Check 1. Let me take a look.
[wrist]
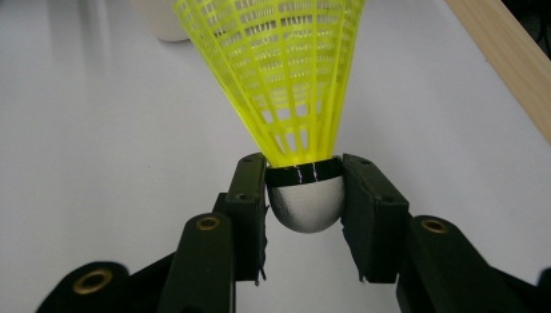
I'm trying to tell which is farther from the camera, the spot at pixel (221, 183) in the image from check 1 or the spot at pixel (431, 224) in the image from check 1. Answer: The spot at pixel (221, 183) in the image from check 1
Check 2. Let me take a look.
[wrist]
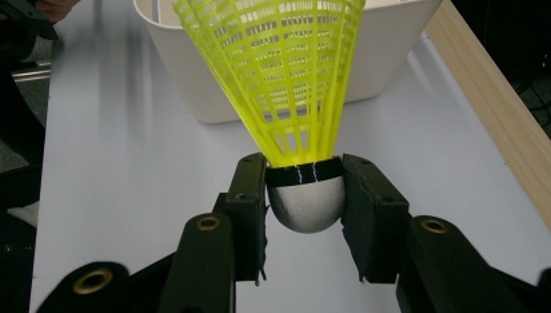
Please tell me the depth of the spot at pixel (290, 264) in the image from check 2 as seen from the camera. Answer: About 27.5 cm
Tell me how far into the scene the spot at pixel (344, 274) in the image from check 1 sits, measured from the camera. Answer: About 23.3 cm
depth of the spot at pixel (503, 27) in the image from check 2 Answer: About 117.2 cm
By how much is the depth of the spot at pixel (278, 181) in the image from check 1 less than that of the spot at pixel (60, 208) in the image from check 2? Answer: 20.0 cm
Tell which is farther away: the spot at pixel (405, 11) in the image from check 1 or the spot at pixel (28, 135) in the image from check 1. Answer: The spot at pixel (405, 11) in the image from check 1
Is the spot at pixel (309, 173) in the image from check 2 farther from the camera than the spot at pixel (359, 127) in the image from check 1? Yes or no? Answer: No
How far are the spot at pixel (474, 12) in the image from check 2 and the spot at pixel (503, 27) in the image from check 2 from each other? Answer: About 13.9 cm
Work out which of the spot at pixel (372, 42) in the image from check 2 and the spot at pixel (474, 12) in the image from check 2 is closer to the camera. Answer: The spot at pixel (372, 42) in the image from check 2
